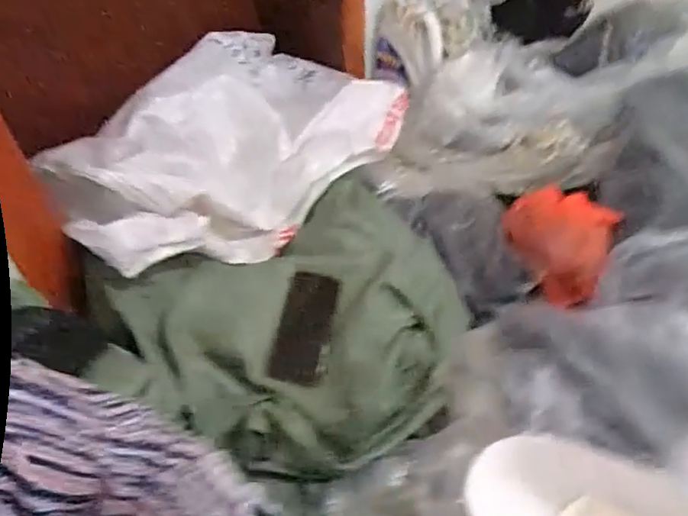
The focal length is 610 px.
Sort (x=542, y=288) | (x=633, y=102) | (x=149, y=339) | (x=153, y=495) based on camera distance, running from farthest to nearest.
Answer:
(x=633, y=102)
(x=542, y=288)
(x=149, y=339)
(x=153, y=495)

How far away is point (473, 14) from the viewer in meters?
1.652

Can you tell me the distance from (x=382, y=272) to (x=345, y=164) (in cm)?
23.5

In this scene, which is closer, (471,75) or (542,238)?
(542,238)

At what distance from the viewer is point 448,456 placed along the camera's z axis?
0.784m

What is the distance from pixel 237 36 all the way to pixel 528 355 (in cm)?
75.2

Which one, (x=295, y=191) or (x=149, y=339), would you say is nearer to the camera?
(x=149, y=339)

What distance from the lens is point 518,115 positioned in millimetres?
1295

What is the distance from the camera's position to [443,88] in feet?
4.554

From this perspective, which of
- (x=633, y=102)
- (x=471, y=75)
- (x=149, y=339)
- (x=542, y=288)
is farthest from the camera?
(x=471, y=75)

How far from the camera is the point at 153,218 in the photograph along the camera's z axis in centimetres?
83.3

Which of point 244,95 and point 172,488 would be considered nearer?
point 172,488

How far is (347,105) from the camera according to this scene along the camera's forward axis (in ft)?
3.819

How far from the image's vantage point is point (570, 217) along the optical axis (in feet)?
3.361

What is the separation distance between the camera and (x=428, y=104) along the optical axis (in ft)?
4.469

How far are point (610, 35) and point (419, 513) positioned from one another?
1.281 m

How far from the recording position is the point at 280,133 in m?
1.035

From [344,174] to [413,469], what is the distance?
51.9 cm

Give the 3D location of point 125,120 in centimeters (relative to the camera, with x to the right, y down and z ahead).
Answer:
(-34.0, -21.4, 94.5)

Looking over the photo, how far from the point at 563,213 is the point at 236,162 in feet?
1.830

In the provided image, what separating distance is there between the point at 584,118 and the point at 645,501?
96.9 cm

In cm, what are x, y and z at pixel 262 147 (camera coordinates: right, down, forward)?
(-13.9, -18.8, 103.3)

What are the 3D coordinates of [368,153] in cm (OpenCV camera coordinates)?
(4.3, -18.5, 108.0)
